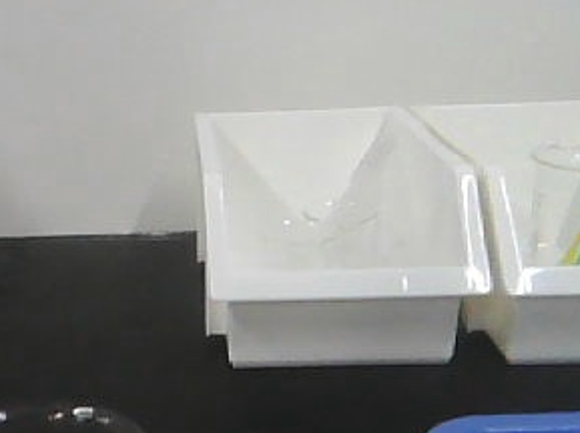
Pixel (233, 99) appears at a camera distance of 0.80 m.
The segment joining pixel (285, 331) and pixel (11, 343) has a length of 0.18 m.
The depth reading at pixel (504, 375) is 0.58 m.
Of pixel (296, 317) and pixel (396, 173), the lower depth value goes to pixel (296, 317).
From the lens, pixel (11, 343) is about 0.61 m away.
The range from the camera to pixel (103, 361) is 0.58 m.
